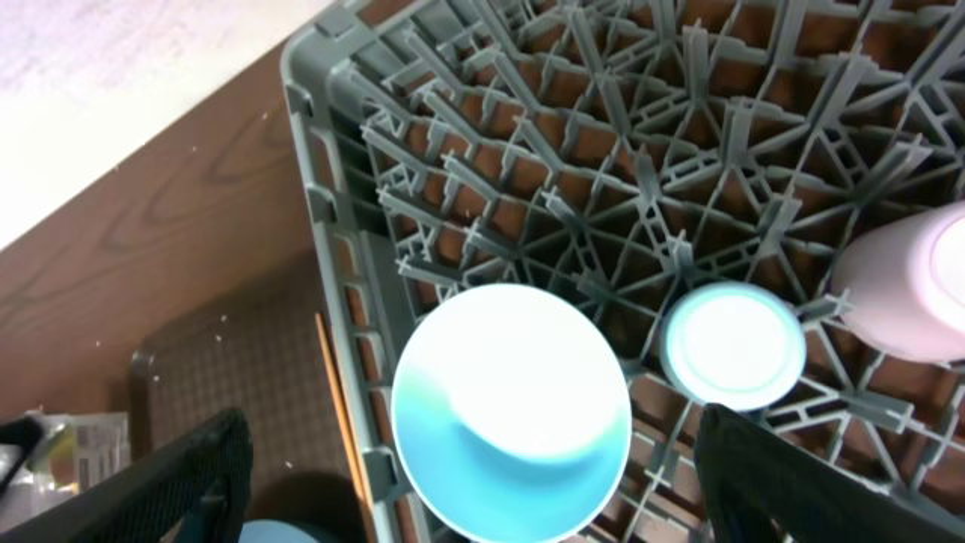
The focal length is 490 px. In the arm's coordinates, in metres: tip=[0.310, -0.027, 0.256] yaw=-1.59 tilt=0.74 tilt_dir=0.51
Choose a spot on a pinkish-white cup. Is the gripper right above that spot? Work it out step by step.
Pinkish-white cup: pixel (899, 270)
Spot straight below the gripper: (613, 400)
Gap right in the picture ≈ 0.118 m
Gap up in the picture ≈ 0.056 m
Picture right, in the arm's axes = (cos(yaw), sin(yaw)) = (cos(-1.59), sin(-1.59)) = (-0.019, -1.000)
Picture up, in the arm's axes = (-sin(yaw), cos(yaw)) = (1.000, -0.019)
Move = gap right · picture right + gap up · picture up = 0.118 · (-0.019, -1.000) + 0.056 · (1.000, -0.019) = (0.054, -0.119) m
Target = tip + move = (0.310, -0.027) + (0.054, -0.119) = (0.364, -0.146) m
Distance to move = √(0.054² + (-0.119)²) = 0.131 m
Lined up (within 0.02 m)? 0.131 ≥ 0.02, so no
